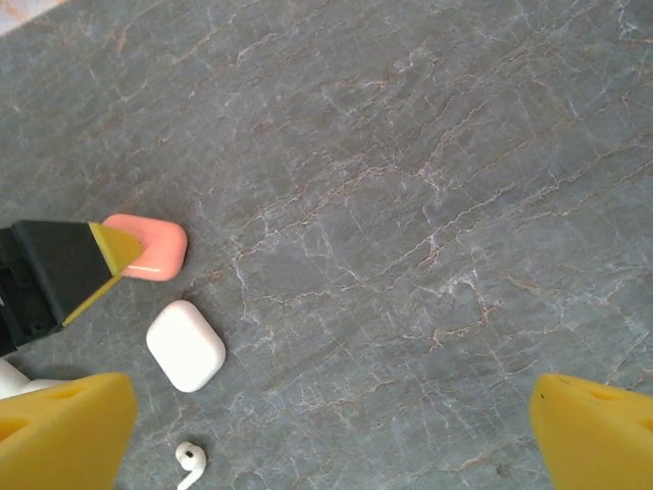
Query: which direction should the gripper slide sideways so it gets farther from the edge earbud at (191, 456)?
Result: Right.
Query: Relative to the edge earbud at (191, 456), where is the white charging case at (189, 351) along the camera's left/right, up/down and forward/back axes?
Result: Left: 0.3 centimeters, up: 6.7 centimeters, forward: 0.7 centimeters.
